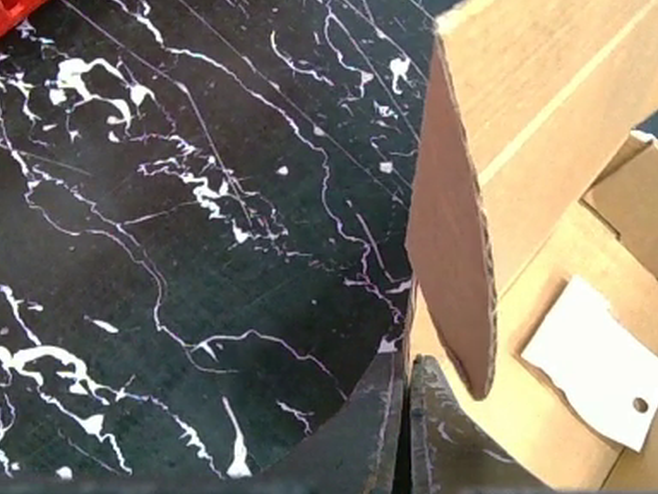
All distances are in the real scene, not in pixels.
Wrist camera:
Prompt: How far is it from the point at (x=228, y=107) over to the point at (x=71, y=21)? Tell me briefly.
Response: Somewhere around 81 mm.

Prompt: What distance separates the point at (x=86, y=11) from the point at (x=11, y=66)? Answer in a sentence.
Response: They're about 43 mm apart.

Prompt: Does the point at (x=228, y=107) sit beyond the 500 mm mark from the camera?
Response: no

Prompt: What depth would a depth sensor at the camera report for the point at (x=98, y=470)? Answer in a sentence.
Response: It's about 266 mm away.

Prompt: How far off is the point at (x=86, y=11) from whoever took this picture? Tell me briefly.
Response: Maybe 331 mm.

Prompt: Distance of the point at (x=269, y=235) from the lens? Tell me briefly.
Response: Roughly 305 mm.

